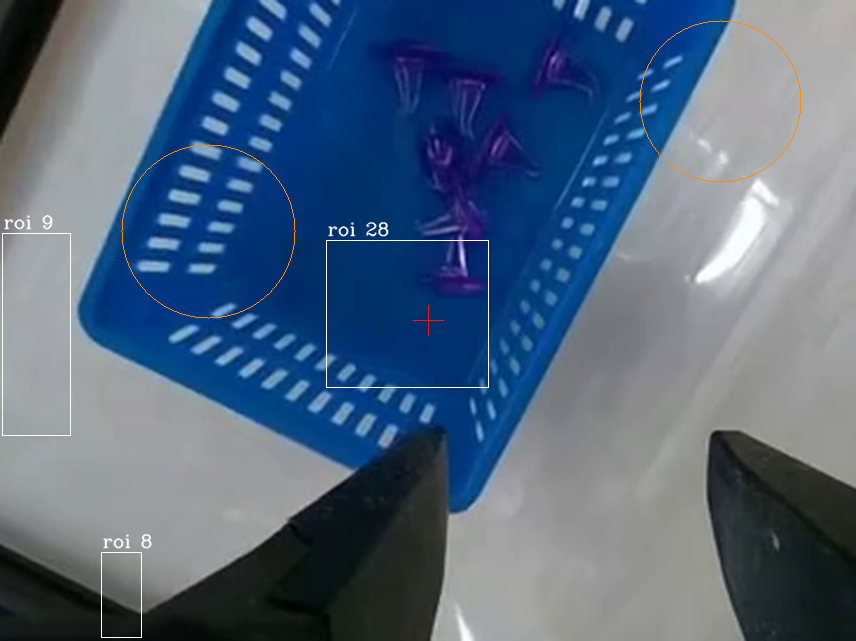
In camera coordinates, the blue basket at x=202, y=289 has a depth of 0.229 m.
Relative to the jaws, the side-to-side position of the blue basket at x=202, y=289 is 0.104 m left.
